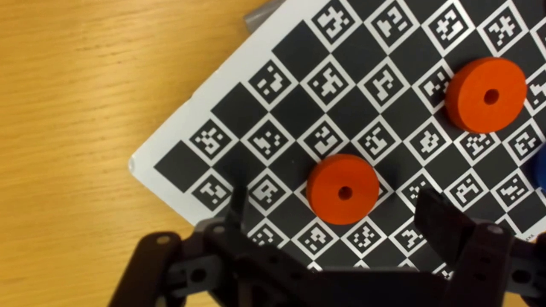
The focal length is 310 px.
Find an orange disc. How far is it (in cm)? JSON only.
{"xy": [342, 181], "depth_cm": 15.5}
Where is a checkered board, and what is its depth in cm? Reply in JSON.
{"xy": [326, 88], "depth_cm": 15.2}
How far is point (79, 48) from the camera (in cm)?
15.9
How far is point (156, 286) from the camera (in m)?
0.086
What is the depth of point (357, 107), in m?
0.156
